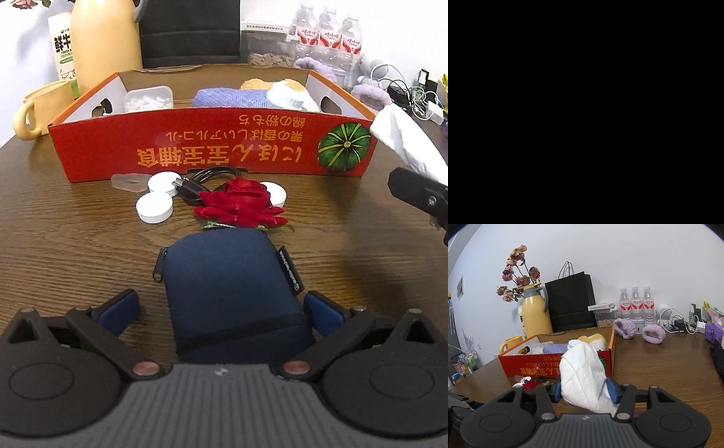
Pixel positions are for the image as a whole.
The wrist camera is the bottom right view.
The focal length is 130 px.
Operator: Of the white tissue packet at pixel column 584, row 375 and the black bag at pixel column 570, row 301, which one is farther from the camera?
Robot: Farther: the black bag
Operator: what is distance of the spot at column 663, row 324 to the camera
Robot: It's about 0.566 m away.
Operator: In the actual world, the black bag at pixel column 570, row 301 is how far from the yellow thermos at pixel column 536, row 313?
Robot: Looks like 0.185 m.
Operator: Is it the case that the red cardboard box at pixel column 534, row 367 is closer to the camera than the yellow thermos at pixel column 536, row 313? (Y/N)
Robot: Y
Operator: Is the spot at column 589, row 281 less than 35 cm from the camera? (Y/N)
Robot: N
